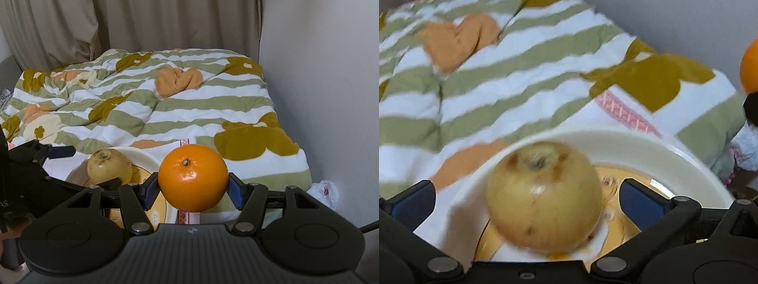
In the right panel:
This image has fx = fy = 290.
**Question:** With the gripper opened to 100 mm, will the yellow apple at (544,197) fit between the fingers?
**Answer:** Yep

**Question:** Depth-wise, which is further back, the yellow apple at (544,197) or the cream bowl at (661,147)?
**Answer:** The cream bowl

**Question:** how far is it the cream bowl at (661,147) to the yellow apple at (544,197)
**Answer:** 0.104 m

